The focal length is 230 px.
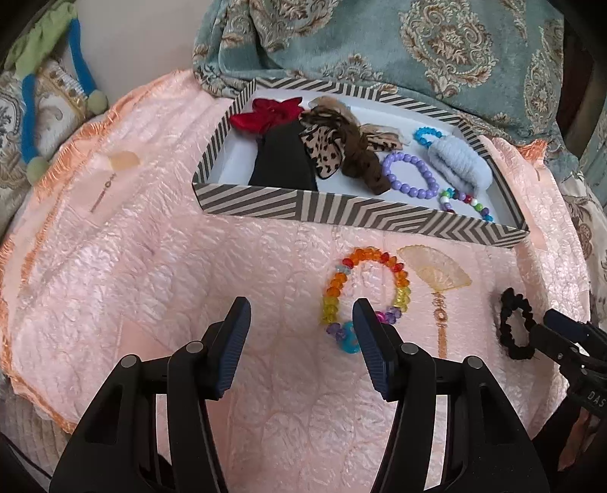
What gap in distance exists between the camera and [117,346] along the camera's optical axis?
117 millimetres

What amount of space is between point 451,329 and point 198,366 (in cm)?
16.7

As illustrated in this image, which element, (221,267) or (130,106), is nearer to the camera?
(221,267)

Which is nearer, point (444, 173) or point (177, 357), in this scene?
point (177, 357)

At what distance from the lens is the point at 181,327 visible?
132 mm

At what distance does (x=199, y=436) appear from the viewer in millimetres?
39

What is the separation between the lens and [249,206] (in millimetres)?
170

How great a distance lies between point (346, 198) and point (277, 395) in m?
0.13

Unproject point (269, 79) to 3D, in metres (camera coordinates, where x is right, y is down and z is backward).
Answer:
(-0.043, -0.236, -0.264)

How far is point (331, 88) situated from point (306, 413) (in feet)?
1.18

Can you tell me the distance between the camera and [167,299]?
140mm

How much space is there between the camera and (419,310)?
15.0 cm

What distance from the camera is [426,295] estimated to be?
157mm

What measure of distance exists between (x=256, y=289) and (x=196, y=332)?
0.162ft

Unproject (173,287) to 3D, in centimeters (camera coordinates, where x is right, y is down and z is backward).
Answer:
(-8.9, 2.7, -14.5)

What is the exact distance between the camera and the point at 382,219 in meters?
0.17

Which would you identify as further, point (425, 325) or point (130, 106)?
point (130, 106)
